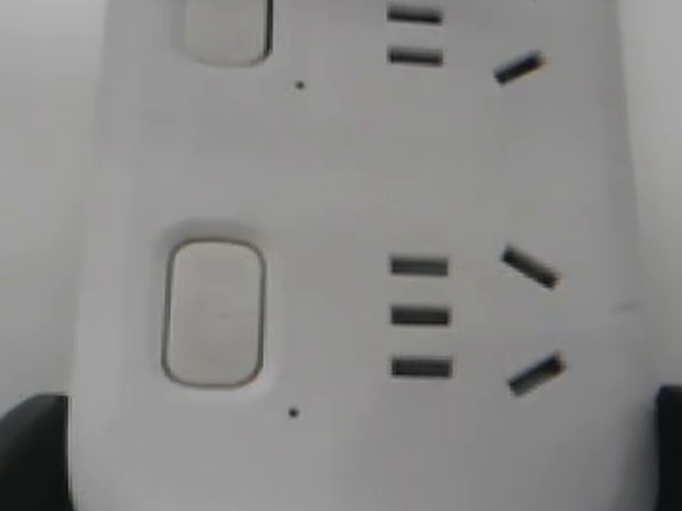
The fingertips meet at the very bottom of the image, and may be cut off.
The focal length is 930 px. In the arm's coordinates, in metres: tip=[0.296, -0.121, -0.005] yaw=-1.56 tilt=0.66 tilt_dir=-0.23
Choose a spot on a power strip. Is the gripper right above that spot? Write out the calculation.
Power strip: at (362, 381)
Going straight down, the gripper lands at: (365, 497)
Error right in the image ≈ -0.004 m
Error up in the image ≈ 0.013 m
Image right, in the arm's axes = (cos(yaw), sin(yaw)) = (cos(-1.56), sin(-1.56)) = (0.011, -1.000)
Image up, in the arm's axes = (-sin(yaw), cos(yaw)) = (1.000, 0.011)
Move = error right · image right + error up · image up = -0.004 · (0.011, -1.000) + 0.013 · (1.000, 0.011) = (0.013, 0.004) m
Target = tip + move = (0.296, -0.121) + (0.013, 0.004) = (0.309, -0.117) m
Distance to move = √(0.013² + 0.004²) = 0.014 m
Lined up (within 0.02 m)? 0.014 < 0.02, so yes
